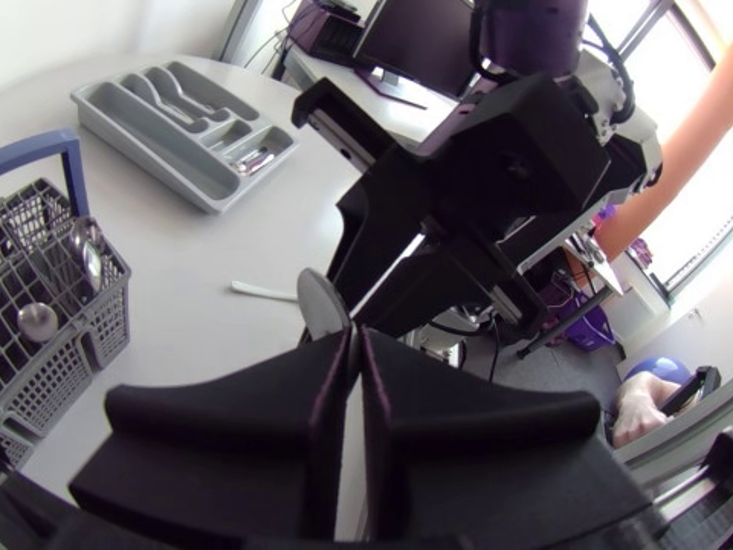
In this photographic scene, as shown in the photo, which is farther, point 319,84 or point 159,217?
point 159,217

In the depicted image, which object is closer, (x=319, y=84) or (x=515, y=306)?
(x=319, y=84)

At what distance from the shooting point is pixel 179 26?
754mm

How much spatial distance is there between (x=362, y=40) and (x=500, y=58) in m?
1.139

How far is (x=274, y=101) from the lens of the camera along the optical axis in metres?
0.760

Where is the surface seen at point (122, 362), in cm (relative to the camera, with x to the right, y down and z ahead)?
(-23.8, 9.2, 27.3)

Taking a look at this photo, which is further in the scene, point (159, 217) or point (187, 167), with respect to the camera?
point (187, 167)

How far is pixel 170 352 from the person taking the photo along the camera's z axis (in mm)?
310

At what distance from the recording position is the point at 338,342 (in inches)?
3.56

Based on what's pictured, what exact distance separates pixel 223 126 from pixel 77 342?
0.448 m

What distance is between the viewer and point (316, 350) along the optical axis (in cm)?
8.2

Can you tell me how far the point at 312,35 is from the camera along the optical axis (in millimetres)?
1080

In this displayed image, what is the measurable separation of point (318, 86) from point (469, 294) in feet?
0.356

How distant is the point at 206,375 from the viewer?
320 mm

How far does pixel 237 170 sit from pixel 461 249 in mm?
480

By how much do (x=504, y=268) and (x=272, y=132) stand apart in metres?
0.586

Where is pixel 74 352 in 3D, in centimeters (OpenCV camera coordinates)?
(-21.9, 6.4, 18.8)

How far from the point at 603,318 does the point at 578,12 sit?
3.107 meters

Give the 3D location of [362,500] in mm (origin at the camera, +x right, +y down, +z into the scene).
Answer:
(-2, 244, 317)

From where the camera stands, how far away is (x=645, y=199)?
5.245 ft

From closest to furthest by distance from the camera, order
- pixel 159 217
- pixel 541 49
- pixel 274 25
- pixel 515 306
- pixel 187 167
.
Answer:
pixel 541 49
pixel 515 306
pixel 159 217
pixel 187 167
pixel 274 25

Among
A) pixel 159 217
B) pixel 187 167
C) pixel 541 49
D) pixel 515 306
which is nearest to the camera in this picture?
pixel 541 49

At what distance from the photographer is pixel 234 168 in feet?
1.692
